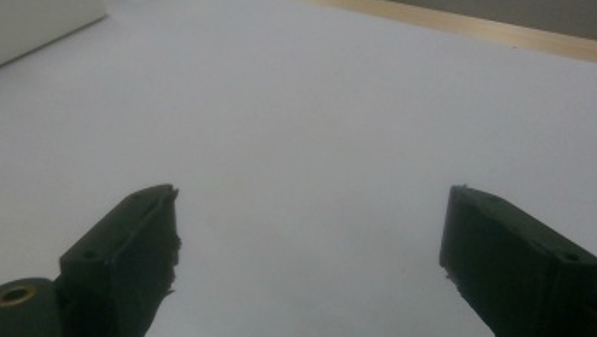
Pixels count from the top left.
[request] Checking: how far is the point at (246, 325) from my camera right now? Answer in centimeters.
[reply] Estimated at 17.8 cm.
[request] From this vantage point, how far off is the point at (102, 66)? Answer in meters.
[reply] Somewhere near 0.347 m.
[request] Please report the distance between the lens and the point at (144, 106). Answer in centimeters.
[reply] The point at (144, 106) sits about 30.2 cm away.
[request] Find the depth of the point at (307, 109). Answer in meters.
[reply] The point at (307, 109) sits about 0.297 m away.
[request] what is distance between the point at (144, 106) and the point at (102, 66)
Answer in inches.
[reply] It comes to 3.4 in.
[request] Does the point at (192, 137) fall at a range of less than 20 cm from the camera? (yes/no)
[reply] no
